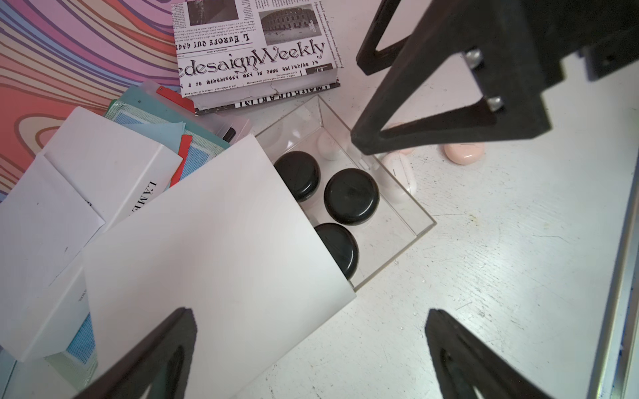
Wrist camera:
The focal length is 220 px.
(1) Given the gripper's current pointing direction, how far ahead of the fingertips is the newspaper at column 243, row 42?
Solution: Something like 36.6 centimetres.
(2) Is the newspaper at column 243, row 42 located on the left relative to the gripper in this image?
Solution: yes
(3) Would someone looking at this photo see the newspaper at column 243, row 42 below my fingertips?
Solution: No.
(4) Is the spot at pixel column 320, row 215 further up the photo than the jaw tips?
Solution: Yes.
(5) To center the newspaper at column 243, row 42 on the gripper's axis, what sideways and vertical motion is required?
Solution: Shift 12.5 centimetres to the left and 13.2 centimetres up.
